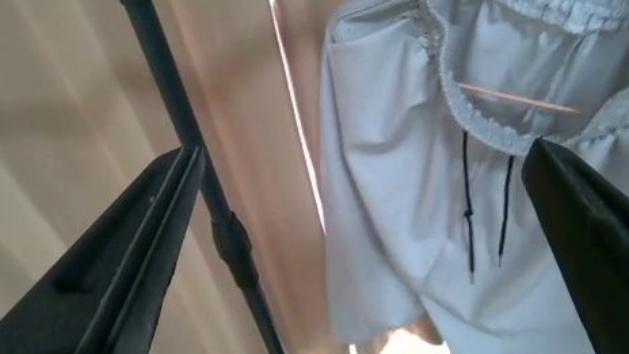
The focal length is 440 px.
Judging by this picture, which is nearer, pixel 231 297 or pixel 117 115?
pixel 117 115

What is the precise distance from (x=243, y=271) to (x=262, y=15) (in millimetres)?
313

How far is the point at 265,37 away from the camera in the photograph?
1.856 ft

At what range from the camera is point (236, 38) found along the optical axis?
0.568 metres

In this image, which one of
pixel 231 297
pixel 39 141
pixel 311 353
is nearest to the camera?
pixel 39 141

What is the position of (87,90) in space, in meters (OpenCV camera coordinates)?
(-0.283, -0.108, 0.555)

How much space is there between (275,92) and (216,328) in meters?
0.527

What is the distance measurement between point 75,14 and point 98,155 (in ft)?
0.634

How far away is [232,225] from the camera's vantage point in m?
0.421

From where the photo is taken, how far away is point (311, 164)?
2.275 feet

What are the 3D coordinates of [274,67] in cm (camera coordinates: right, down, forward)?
(-5.3, -14.7, 59.1)

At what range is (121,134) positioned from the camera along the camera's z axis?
59.4 cm

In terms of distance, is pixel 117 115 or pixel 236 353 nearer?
pixel 117 115

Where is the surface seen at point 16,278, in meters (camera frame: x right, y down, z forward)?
(-0.454, 0.156, 0.680)

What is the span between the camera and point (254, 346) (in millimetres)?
951

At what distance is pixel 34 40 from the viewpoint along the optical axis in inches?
20.10

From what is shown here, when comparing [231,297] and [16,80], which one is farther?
[231,297]

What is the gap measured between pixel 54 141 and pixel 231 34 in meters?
0.270

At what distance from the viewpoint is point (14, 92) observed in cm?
53.3

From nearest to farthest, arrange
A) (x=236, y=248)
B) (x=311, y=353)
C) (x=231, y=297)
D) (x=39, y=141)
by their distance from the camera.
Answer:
1. (x=236, y=248)
2. (x=39, y=141)
3. (x=231, y=297)
4. (x=311, y=353)

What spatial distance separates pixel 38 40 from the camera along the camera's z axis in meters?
0.512

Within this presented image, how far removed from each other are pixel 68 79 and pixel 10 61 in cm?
6.0

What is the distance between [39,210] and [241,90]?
0.329 metres
